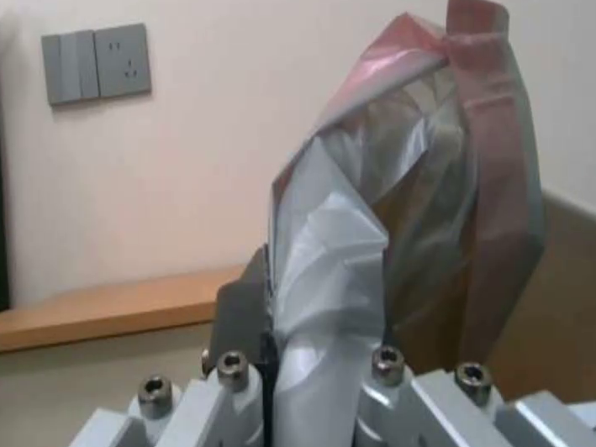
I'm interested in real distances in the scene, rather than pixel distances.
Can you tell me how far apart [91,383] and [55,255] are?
37.3 cm

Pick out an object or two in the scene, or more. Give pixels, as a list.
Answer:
- garbage bag (410,212)

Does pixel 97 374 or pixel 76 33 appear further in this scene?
pixel 76 33

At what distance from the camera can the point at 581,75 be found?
0.715 meters

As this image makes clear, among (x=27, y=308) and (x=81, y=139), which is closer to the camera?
(x=27, y=308)

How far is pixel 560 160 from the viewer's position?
0.718 metres

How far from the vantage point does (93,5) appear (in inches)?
25.62

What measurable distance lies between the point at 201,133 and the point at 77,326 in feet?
1.249

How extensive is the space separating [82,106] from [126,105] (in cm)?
7.3

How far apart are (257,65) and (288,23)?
7.1 cm

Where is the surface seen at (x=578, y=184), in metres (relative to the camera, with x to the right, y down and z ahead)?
(0.460, -0.048, 0.724)

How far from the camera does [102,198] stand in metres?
0.652

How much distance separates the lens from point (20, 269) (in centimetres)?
63.9

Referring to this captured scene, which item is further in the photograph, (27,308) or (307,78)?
(307,78)

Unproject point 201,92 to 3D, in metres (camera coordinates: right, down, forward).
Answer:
(-0.158, -0.160, 0.665)

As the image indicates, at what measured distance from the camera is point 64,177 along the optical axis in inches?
25.47

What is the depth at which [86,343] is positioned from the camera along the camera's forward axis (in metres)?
0.344

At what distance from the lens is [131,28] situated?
66.3 centimetres
